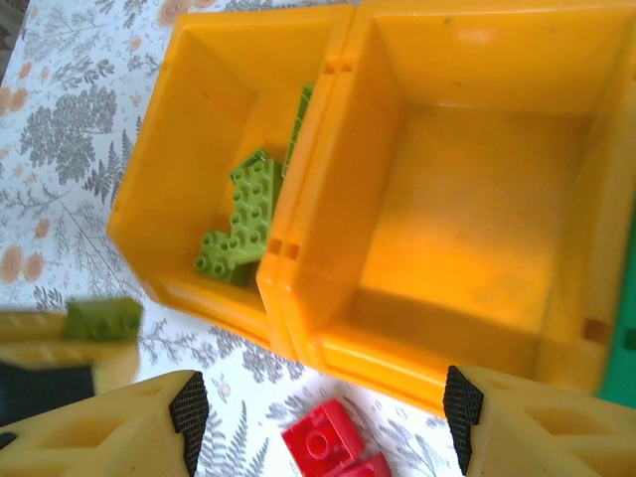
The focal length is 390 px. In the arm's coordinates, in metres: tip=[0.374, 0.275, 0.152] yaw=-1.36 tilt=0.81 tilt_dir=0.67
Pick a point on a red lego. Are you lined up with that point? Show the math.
Red lego: pixel (319, 441)
Spot straight below the gripper: (410, 365)
Offset right in the image ~ -0.057 m
Offset up in the image ~ -0.041 m
Image right, in the arm's axes = (cos(yaw), sin(yaw)) = (cos(-1.36), sin(-1.36)) = (0.209, -0.978)
Image up, in the arm's axes = (-sin(yaw), cos(yaw)) = (0.978, 0.209)
Move = offset right * image right + offset up * image up = -0.057 * (0.209, -0.978) + (-0.041) * (0.978, 0.209) = (-0.052, 0.047) m
Target = tip + move = (0.374, 0.275) + (-0.052, 0.047) = (0.322, 0.322) m
Length of the move = sqrt((-0.052)**2 + 0.047**2) = 0.070 m
Lined up (within 0.02 m)? 0.070 >= 0.02, so no
